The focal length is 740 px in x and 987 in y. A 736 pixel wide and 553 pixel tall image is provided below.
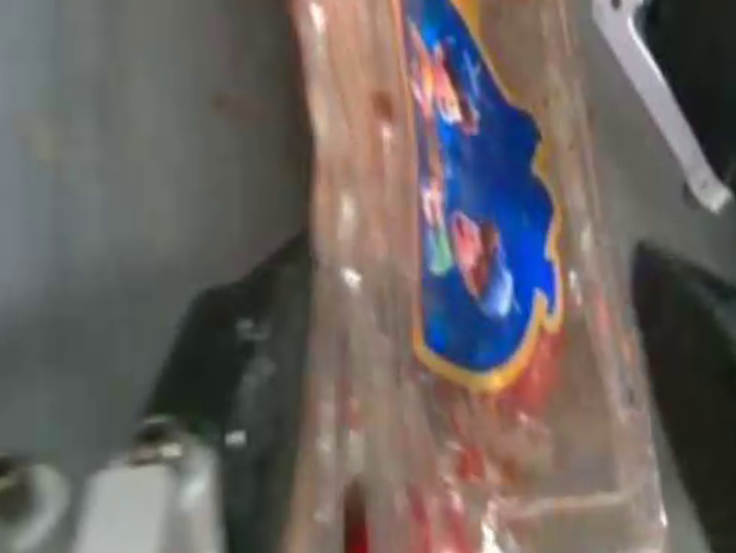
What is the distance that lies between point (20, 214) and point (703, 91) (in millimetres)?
123

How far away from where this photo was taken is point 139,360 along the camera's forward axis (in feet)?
0.41

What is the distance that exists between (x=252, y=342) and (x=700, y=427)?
0.06 m

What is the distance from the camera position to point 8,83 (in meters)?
0.12

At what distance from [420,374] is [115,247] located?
0.06 metres

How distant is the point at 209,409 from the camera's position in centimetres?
8.7

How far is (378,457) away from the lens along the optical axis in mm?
121

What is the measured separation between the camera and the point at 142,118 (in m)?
0.14

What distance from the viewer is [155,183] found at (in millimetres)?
136

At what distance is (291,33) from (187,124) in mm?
37

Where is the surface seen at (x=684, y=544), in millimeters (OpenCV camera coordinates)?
(105, 66, 234)

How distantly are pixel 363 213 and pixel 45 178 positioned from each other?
52 millimetres

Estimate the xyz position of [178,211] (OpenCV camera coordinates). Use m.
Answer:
(-0.034, -0.009, 0.137)

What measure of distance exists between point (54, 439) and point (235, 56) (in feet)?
0.23

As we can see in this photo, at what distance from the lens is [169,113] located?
5.56 inches

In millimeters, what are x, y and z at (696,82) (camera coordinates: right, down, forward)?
(65, -29, 140)

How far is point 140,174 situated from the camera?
0.13m

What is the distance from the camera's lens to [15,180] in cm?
11.8
